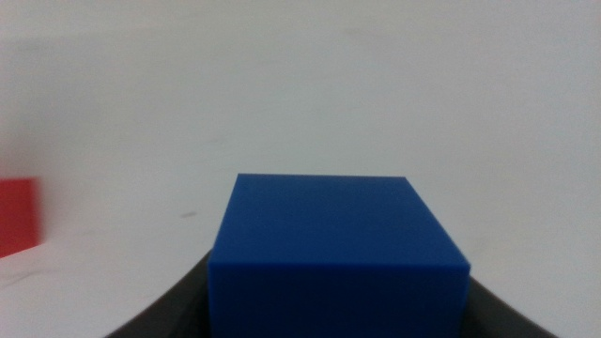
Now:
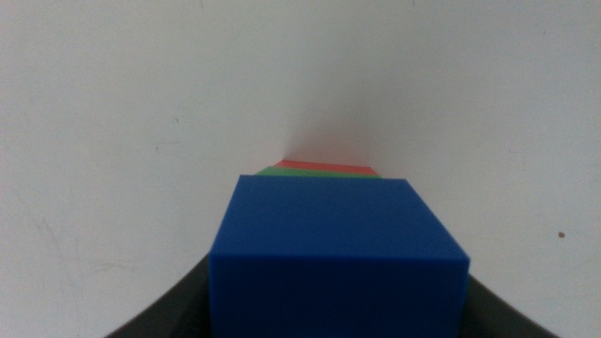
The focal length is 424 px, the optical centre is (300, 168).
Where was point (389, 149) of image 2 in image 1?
[87, 147]
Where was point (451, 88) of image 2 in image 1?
[129, 99]
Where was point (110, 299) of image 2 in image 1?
out of view
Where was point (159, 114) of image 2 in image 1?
out of view
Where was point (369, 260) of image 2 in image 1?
on the gripper
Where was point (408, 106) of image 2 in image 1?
[99, 114]
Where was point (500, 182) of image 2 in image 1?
[172, 166]
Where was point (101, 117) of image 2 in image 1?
out of view
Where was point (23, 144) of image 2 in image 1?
out of view
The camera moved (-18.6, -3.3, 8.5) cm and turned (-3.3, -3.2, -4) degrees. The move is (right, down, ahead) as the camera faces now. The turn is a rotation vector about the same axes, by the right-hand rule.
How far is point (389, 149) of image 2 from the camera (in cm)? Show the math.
Match in image 1: (87, 147)
Lens distortion: small
Corrected for the turn = (87, 147) rotated by (3.3, 3.2, 4) degrees = (118, 110)
Shift in x = 118 - 389 = -271 px
Pixels from centre = 118 - 300 = -182 px
Depth = (focal length * move right - pixels from centre * move ahead) / shift = (424 * (-18.6) - (-182) * 8.5) / (-271) = (-7886.4 - (-1547)) / (-271) = -6339.4 / (-271) = 23.4 cm
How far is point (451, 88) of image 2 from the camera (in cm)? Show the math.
Match in image 1: (129, 99)
Lens distortion: small
Corrected for the turn = (129, 99) rotated by (3.3, 3.2, 4) degrees = (160, 64)
Shift in x = 160 - 451 = -291 px
Pixels from centre = 160 - 300 = -140 px
Depth = (focal length * move right - pixels from centre * move ahead) / shift = (424 * (-18.6) - (-140) * 8.5) / (-291) = (-7886.4 - (-1190)) / (-291) = -6696.4 / (-291) = 23.0 cm
